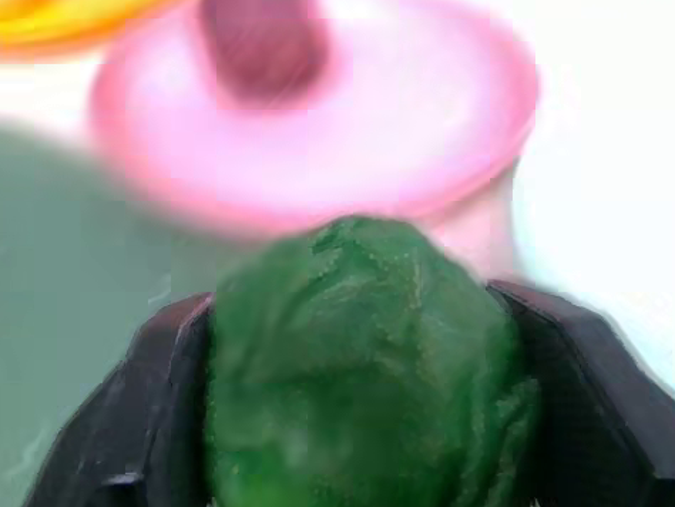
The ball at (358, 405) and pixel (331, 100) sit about 21 cm from each other.
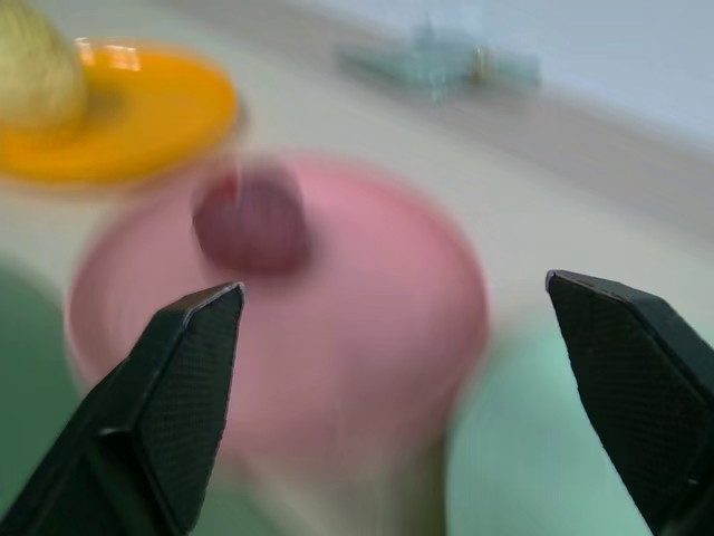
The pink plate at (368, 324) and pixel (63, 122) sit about 26 cm from each other.
